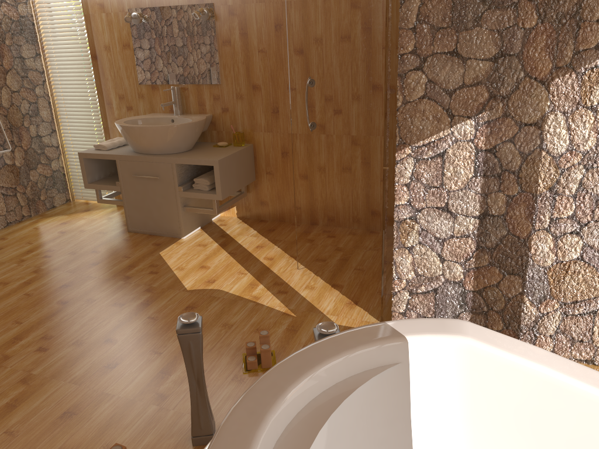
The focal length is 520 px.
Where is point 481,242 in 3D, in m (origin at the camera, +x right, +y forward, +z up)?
(0.72, 2.06, -0.07)

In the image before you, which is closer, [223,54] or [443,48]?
[443,48]

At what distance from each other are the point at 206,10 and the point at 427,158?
85.2 inches

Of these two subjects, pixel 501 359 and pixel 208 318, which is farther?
pixel 208 318

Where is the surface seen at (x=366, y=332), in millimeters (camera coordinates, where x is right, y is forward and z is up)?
(145, 1126, -236)

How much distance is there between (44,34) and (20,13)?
23 centimetres

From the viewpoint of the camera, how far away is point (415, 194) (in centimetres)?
209

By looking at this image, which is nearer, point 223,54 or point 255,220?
point 223,54

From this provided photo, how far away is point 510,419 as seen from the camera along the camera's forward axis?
1111 mm

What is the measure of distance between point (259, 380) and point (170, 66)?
10.5 feet

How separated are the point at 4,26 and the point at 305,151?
259cm

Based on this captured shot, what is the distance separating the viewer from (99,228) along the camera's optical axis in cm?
384

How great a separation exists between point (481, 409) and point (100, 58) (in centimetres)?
376

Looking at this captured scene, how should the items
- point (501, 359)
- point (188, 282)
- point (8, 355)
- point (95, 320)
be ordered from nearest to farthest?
point (501, 359) → point (8, 355) → point (95, 320) → point (188, 282)

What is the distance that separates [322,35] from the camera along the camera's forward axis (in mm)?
2630

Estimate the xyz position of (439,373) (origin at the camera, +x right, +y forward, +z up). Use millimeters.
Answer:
(303, 1125, -324)

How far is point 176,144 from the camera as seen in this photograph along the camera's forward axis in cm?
345

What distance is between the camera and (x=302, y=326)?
2.46 m

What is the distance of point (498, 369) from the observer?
3.57ft

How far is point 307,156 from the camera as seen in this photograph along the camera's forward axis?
2.80m

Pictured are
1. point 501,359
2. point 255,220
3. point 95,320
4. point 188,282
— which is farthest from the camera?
point 255,220

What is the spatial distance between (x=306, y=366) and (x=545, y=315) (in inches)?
56.1

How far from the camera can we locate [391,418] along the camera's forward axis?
3.75ft
